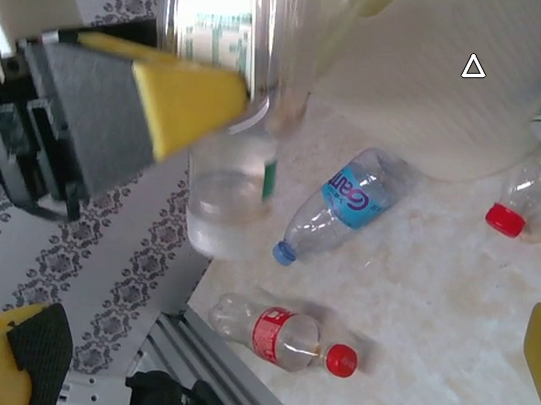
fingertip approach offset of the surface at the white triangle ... 31.8 cm
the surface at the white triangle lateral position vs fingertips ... 15.2 cm right
